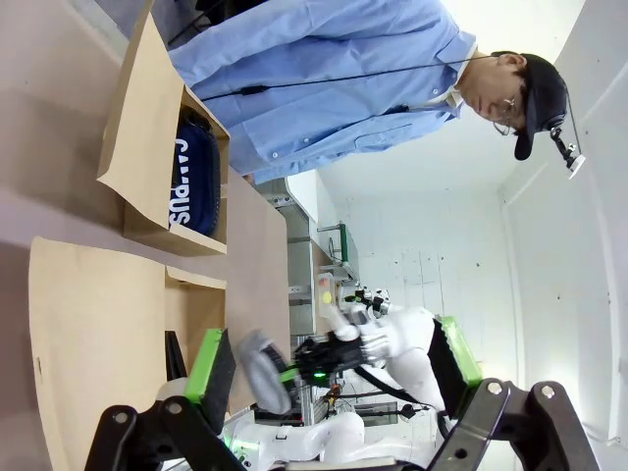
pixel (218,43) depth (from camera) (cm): 57
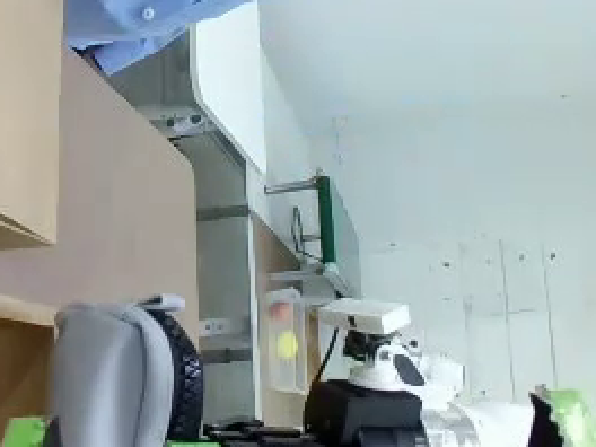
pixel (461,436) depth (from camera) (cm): 57
